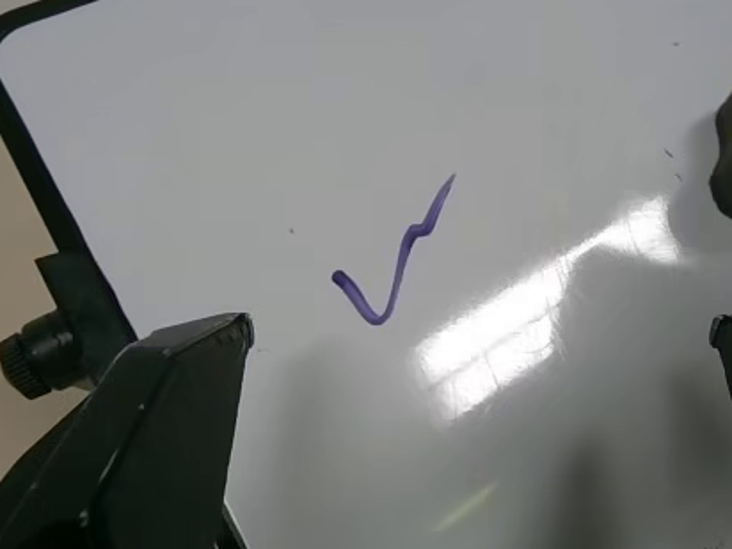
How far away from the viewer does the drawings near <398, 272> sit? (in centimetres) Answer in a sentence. Looking through the camera, the drawings near <398, 272> is about 13.5 centimetres away.
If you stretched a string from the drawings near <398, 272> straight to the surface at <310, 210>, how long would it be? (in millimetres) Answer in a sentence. The Euclidean distance from the drawings near <398, 272> to the surface at <310, 210> measures 22 millimetres.
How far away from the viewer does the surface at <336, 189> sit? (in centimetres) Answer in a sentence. From the lens, the surface at <336, 189> is about 14.1 centimetres away.
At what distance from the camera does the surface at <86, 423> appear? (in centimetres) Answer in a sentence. From where the picture was taken, the surface at <86, 423> is about 7.0 centimetres away.
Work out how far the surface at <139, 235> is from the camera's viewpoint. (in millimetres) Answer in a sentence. The surface at <139, 235> lies at roughly 135 millimetres from the camera.
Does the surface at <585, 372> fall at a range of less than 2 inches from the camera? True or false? false
